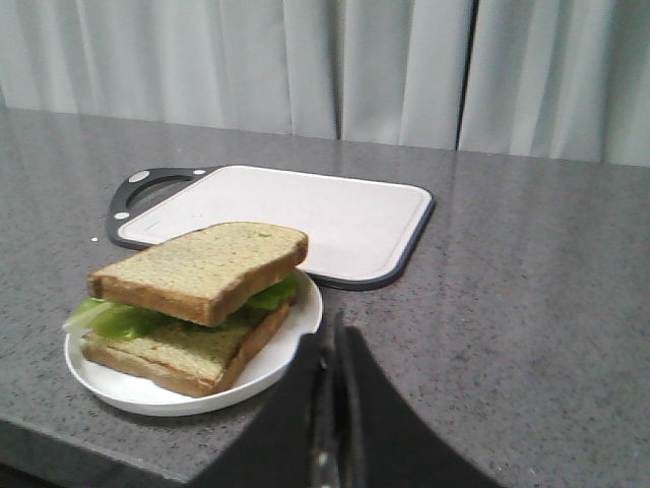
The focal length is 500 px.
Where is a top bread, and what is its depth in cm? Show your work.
Pixel: (204, 266)
Edges: (131, 305), (308, 239)
Size in the image = √((308 − 131)² + (305 − 239)²) = 189 px
Actual size ≈ 13.7 cm
Distance from the camera = focal length × actual size / size in the image = 500 × 13.7 / 189 = 36.2 cm
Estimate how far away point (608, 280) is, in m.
0.44
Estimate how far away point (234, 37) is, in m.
0.82
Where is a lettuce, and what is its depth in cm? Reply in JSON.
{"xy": [111, 318], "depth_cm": 34.3}
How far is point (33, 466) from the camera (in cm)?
31.8
